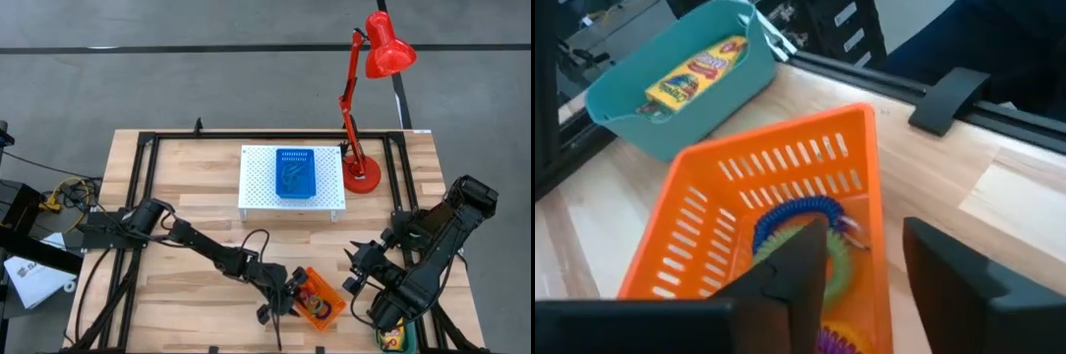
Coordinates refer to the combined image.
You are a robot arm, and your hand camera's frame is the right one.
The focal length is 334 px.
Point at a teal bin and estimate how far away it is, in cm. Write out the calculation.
Location: (661, 123)
Edges: (620, 136), (760, 13)
Size in pixels = √((760 − 620)² + (136 − 13)²) = 186 px
True size ≈ 14.8 cm
Distance from the camera = focal length × true size ÷ size in pixels = 334 × 14.8 ÷ 186 = 26.6 cm
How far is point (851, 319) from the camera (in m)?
0.15
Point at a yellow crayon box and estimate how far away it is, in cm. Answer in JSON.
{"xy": [698, 69], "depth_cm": 30.0}
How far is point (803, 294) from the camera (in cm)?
6.5
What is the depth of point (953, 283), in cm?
7.1
